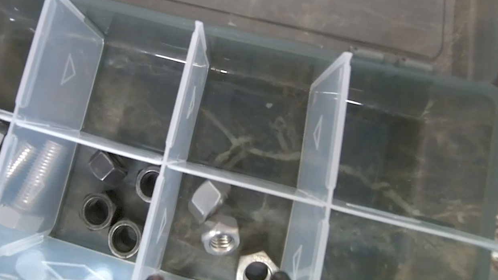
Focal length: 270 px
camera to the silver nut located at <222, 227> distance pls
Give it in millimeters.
159 mm.
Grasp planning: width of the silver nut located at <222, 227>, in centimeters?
2.2 cm.
